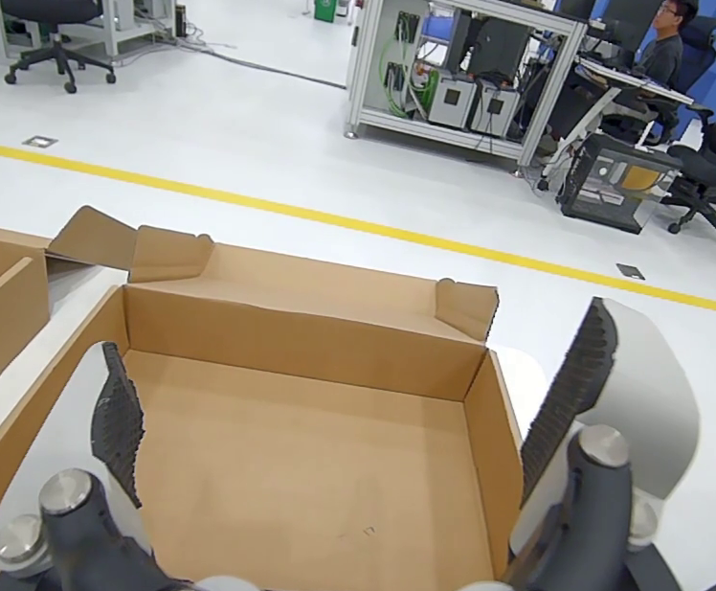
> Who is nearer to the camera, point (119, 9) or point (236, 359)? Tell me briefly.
Of point (119, 9) and point (236, 359), the one in front from the camera's view is point (236, 359).
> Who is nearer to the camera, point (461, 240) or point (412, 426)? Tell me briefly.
Of point (461, 240) and point (412, 426), the one in front from the camera's view is point (412, 426).
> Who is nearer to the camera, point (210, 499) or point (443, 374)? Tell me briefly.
Of point (210, 499) and point (443, 374), the one in front from the camera's view is point (210, 499).
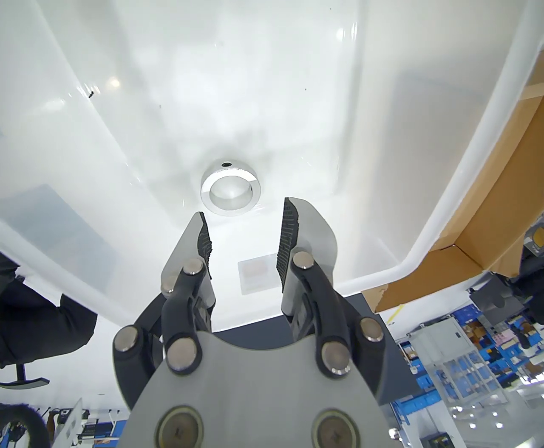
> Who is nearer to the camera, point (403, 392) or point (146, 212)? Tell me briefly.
Of point (403, 392) and point (146, 212), the one in front from the camera's view is point (146, 212).
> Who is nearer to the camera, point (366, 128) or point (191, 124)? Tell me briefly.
Of point (366, 128) and point (191, 124), the one in front from the camera's view is point (191, 124).
